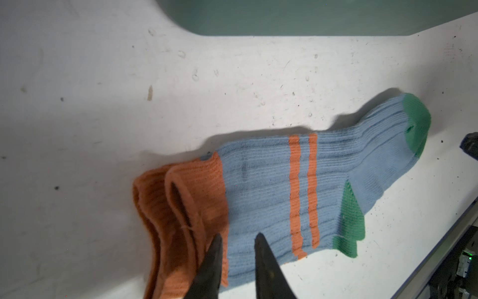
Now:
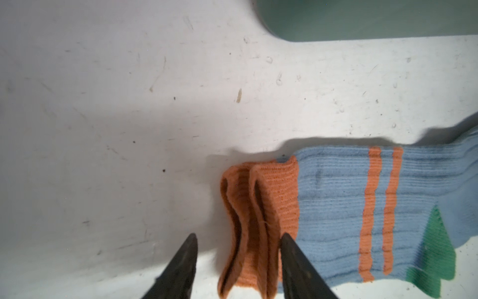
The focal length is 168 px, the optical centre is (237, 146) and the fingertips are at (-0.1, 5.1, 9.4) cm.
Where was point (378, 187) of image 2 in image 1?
[300, 171]
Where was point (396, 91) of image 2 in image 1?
[309, 83]
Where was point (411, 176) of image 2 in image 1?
[326, 158]
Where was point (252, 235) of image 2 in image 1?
[180, 241]
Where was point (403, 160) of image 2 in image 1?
[318, 144]
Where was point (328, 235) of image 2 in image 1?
[260, 224]
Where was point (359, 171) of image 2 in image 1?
[282, 159]
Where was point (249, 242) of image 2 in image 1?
[175, 250]
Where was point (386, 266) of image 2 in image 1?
[313, 240]
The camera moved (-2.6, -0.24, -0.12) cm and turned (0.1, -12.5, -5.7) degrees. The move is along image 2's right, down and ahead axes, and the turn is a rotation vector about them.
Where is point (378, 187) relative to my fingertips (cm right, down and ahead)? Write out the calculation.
In image 1: (300, 171)
Lens distortion: small
Without the rotation = (300, 171) rotated by (-0.1, 12.5, 5.7) degrees = (343, 183)
Shift in x = 343 − 378 = -35 px
Pixels from centre = 343 − 237 = 106 px
Depth = (focal length × move right − pixels from centre × move ahead) ÷ shift = (168 × (-2.6) − 106 × (-0.12)) ÷ (-35) = (-436.8 − (-12.72)) ÷ (-35) = -424.08 ÷ (-35) = 12.1 cm
Right of the camera ≈ 10.2 cm
Down from the camera ≈ 2.8 cm
From the fingertips = (right, down, depth) − fingertips = (10.2, 2.8, 12.1) − (-0.1, 5.1, 9.4) = (10.3, -2.3, 2.7) cm
Between the fingers? no
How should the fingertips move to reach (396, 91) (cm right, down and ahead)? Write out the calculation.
In image 1: (309, 83)
Lens distortion: small
Without the rotation = (309, 83) rotated by (-0.1, 12.5, 5.7) degrees = (365, 85)
Shift in x = 365 − 396 = -31 px
Pixels from centre = 365 − 237 = 128 px
Depth = (focal length × move right − pixels from centre × move ahead) ÷ shift = (168 × (-2.6) − 128 × (-0.12)) ÷ (-31) = (-436.8 − (-15.36)) ÷ (-31) = -421.44 ÷ (-31) = 13.6 cm
Right of the camera ≈ 13.0 cm
Down from the camera ≈ -4.2 cm
From the fingertips = (right, down, depth) − fingertips = (13.0, -4.2, 13.6) − (-0.1, 5.1, 9.4) = (13.1, -9.3, 4.2) cm
Between the fingers? no
